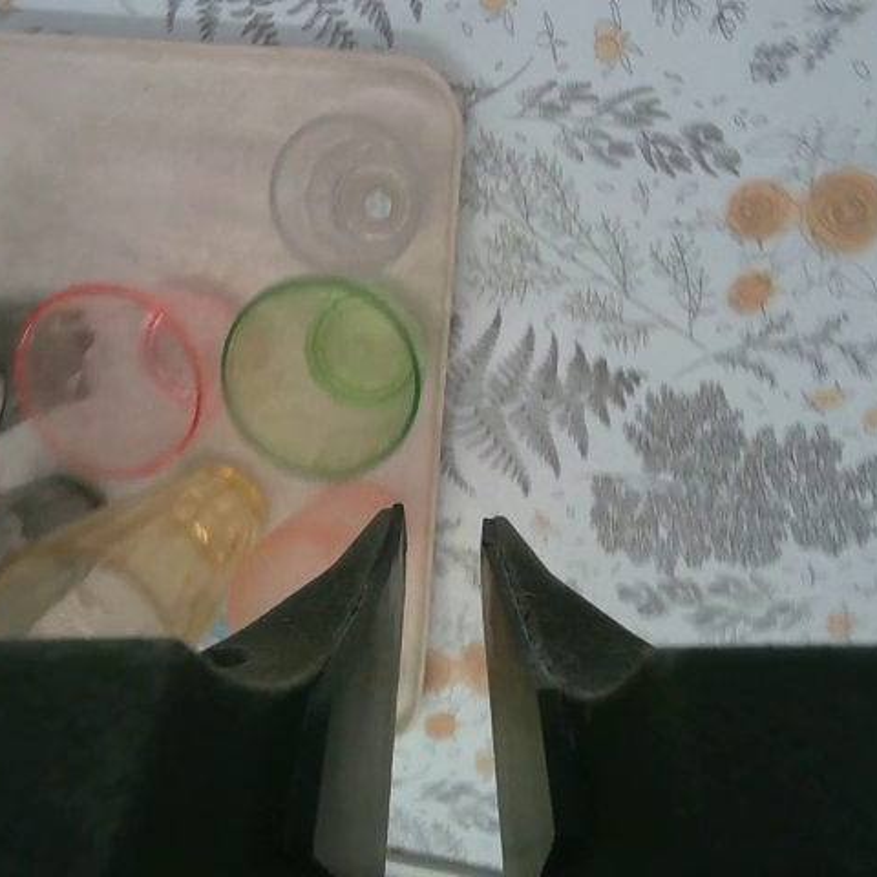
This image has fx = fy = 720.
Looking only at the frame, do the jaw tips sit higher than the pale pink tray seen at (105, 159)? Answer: No.
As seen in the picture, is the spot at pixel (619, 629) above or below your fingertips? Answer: Below.
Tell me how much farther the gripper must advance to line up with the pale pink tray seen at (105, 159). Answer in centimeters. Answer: 26.3 cm.
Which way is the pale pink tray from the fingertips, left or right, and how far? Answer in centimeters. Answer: 17.8 cm to the left.
